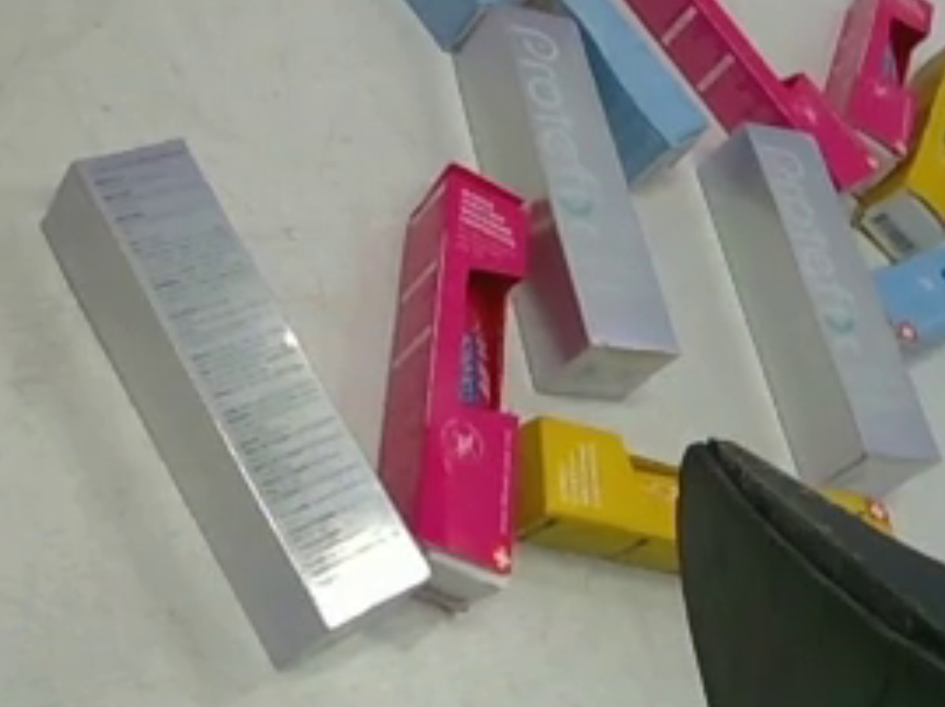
- Is the silver carton at (292, 505) over 10 centimeters across? Reply YES or NO.
- NO.
- In which direction, left or right, would the silver carton at (292, 505) need to slide to be horizontally centred in this wrist-camera image?
- Right.
